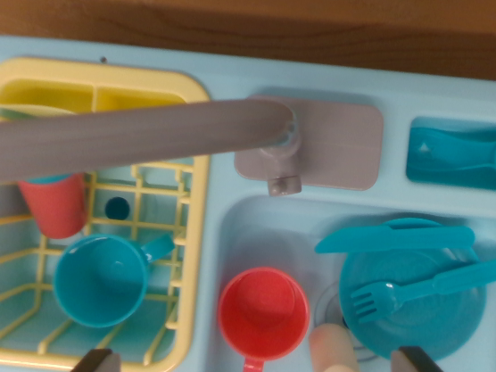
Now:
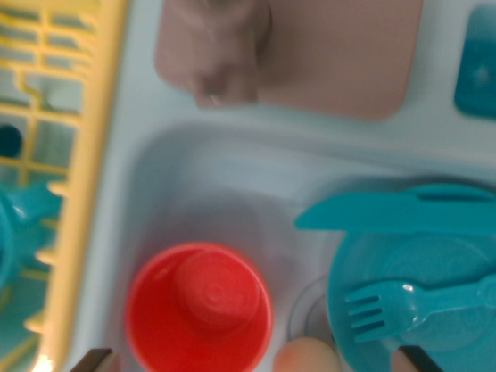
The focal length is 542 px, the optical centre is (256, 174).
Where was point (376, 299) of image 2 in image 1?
[370, 294]
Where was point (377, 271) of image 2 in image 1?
[369, 276]
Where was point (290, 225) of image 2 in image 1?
[312, 250]
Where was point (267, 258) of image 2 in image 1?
[297, 273]
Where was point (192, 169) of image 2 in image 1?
[245, 219]
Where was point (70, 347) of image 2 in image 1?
[193, 337]
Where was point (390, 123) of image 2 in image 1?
[370, 189]
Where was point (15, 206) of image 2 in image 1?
[146, 253]
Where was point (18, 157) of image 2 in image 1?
[129, 219]
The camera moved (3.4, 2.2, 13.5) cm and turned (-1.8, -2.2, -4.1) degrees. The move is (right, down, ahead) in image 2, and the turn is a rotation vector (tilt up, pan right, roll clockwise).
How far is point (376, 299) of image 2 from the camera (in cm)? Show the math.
In image 1: (370, 294)
Lens distortion: small
Corrected for the turn = (370, 294) rotated by (1.8, 2.2, 4.1) degrees = (383, 286)
Shift in y = 286 - 299 = -13 px
Pixels from centre = 286 - 174 = 112 px
Depth = (focal length · move down - pixels from centre · move ahead) / shift = (542 · 2.2 - 112 · 13.5) / (-13) = (1192.4 - 1512) / (-13) = -319.6 / (-13) = 24.6 cm
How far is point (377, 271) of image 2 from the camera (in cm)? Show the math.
In image 1: (369, 276)
Lens distortion: small
Corrected for the turn = (369, 276) rotated by (1.8, 2.2, 4.1) degrees = (383, 268)
Shift in x = 383 - 377 = 6 px, too small to triangulate
Estimated depth ≈ 24.5 cm
